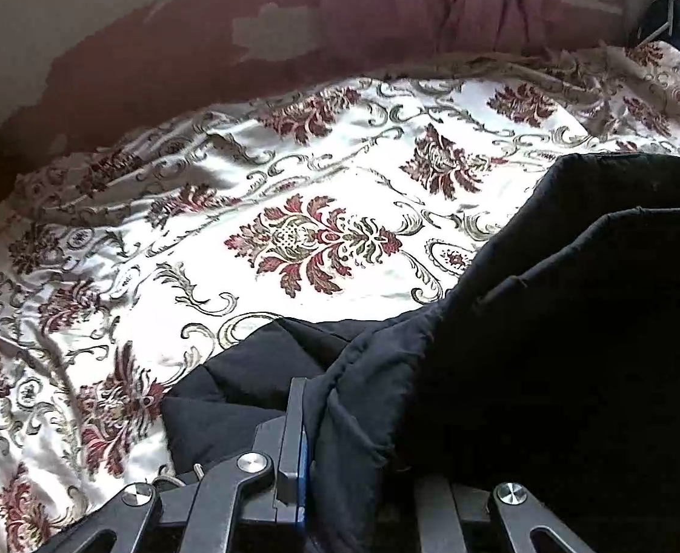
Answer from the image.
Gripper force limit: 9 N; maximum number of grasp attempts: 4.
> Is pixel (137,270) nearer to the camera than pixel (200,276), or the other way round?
pixel (200,276)
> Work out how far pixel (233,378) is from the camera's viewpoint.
25.3 cm
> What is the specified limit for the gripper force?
9 N
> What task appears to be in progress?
The gripper appears to be handling or folding a dark fabric item.
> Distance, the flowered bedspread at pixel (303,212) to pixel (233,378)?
24.2 cm
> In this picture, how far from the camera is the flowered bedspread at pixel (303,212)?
44.0 cm
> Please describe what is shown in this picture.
A gripper is positioned at a dark, quilted-looking fabric item that lies on a white cloth decorated with red floral motifs and scrolling patterns.
